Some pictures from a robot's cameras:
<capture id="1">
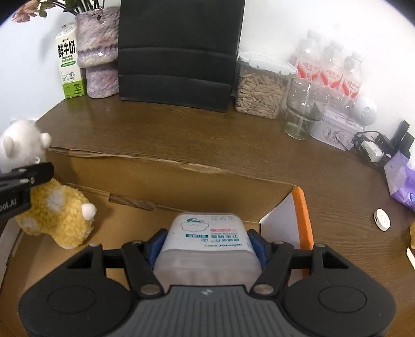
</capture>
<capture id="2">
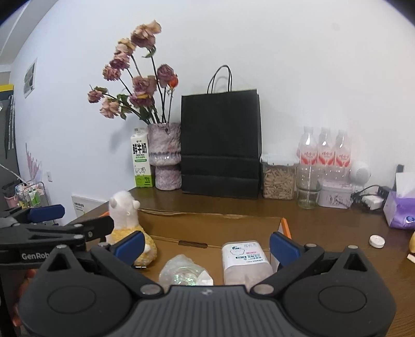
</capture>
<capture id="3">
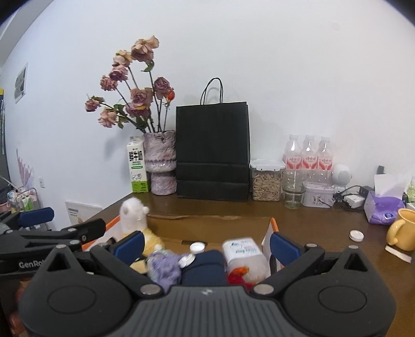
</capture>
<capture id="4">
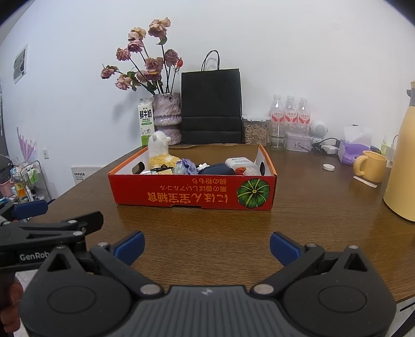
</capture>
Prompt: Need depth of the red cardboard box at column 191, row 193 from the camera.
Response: Roughly 35.1 cm

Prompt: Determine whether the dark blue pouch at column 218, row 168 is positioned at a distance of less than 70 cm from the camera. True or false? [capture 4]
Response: True

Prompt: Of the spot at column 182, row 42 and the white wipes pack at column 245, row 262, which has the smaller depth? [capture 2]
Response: The white wipes pack at column 245, row 262

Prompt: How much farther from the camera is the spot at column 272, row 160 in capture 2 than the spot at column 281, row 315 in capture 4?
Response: 48.3 cm

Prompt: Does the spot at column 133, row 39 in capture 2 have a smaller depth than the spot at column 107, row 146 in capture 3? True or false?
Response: True

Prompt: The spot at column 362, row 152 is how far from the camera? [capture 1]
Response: Roughly 36.2 cm

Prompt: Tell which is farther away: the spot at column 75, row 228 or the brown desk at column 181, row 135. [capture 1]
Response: The brown desk at column 181, row 135

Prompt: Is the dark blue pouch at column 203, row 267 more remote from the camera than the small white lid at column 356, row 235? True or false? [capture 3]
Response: False

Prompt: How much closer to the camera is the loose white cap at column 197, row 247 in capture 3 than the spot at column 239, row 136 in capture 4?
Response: 38.0 cm

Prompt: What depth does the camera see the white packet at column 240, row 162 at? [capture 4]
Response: Roughly 46.2 cm

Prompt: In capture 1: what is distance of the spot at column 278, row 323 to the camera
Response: Roughly 4.0 cm

